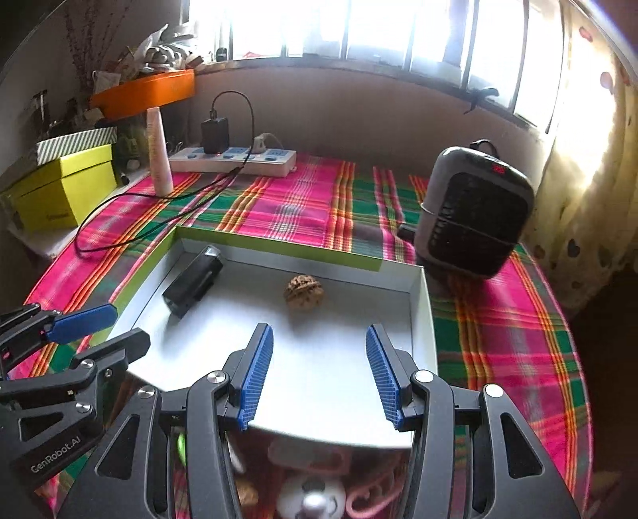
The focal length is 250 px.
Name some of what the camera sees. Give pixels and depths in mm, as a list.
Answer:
- grey heater (474, 211): 193 mm
- brown walnut (304, 293): 189 mm
- orange bin (147, 92): 304 mm

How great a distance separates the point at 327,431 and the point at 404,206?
0.323 meters

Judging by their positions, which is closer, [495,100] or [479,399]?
[479,399]

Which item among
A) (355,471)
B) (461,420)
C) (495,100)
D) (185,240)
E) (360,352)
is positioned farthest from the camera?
(495,100)

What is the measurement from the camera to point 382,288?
0.221m

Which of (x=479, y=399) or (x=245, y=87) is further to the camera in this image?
(x=245, y=87)

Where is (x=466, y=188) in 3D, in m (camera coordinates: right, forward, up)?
(0.136, 0.185, 0.072)

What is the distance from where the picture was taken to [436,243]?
0.228m

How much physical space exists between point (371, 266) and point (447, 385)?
146 millimetres

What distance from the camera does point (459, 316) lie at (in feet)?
0.679

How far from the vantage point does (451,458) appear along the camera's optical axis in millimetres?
40

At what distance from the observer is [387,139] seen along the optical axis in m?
0.472

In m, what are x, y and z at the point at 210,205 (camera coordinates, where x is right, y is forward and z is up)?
(-0.146, 0.308, 0.086)

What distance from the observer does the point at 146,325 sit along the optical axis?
0.556ft

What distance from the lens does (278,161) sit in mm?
369

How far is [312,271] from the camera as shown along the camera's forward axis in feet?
0.733

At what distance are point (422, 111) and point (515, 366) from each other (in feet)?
1.630

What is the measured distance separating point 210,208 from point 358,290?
0.221 m
